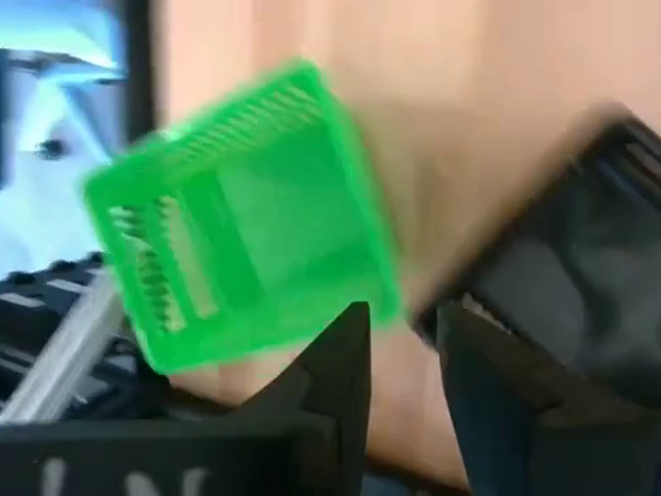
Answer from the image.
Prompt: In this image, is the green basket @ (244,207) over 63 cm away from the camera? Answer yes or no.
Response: No

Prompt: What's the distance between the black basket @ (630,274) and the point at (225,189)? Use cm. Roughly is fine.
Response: Going straight from the black basket @ (630,274) to the point at (225,189) covers 22 cm.

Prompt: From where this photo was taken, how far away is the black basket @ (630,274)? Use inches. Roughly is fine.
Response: The black basket @ (630,274) sits 7 in from the camera.

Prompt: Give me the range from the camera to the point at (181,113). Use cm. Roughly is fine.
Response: The point at (181,113) sits 28 cm from the camera.

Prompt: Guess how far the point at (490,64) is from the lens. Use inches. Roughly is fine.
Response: The distance between the lens and the point at (490,64) is 8 in.

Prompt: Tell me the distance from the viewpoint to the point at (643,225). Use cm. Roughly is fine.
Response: The camera sees the point at (643,225) at a depth of 18 cm.

